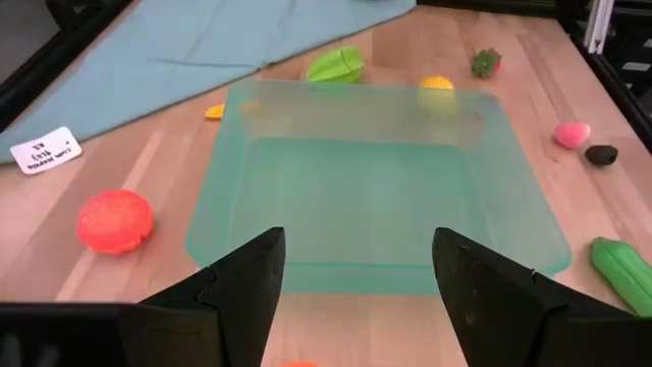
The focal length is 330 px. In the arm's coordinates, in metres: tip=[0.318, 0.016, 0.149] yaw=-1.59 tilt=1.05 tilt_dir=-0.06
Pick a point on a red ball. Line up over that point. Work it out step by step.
Red ball: pixel (116, 214)
Spot straight below the gripper: (329, 359)
Error right in the picture ≈ -0.165 m
Error up in the picture ≈ 0.087 m
Picture right, in the arm's axes = (cos(yaw), sin(yaw)) = (cos(-1.59), sin(-1.59)) = (-0.019, -1.000)
Picture up, in the arm's axes = (-sin(yaw), cos(yaw)) = (1.000, -0.019)
Move = error right × picture right + error up × picture up = -0.165 × (-0.019, -1.000) + 0.087 × (1.000, -0.019) = (0.090, 0.163) m
New position = tip + move = (0.318, 0.016) + (0.090, 0.163) = (0.408, 0.179) m
Distance to move = √(0.090² + 0.163²) = 0.186 m
Lined up before the move (within 0.02 m)? 0.186 ≥ 0.02, so no
